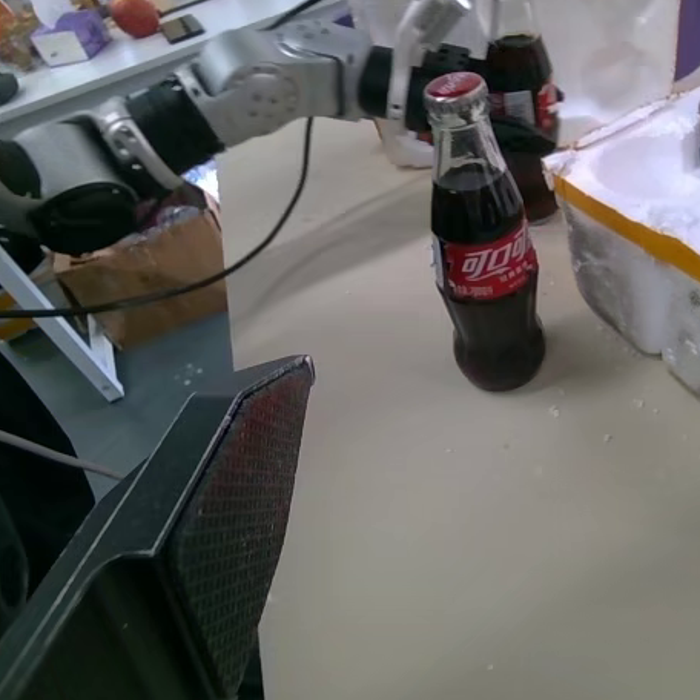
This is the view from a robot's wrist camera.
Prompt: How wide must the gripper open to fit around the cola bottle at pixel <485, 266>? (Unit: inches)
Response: ~1.9 inches.

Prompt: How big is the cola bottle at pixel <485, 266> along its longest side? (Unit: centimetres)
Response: ~17.4 centimetres.

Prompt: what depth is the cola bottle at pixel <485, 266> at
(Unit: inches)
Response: ~12.0 inches.

